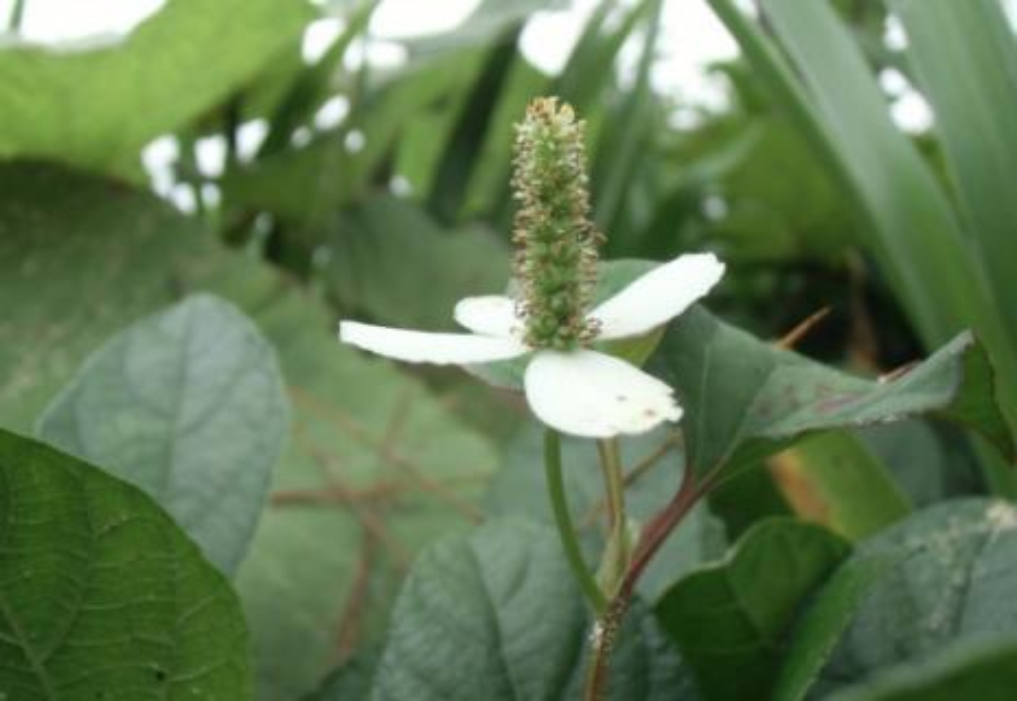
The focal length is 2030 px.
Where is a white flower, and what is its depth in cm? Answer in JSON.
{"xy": [564, 373], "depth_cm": 15.1}
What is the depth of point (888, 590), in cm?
16.8
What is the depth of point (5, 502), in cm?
15.0
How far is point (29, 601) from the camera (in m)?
0.152
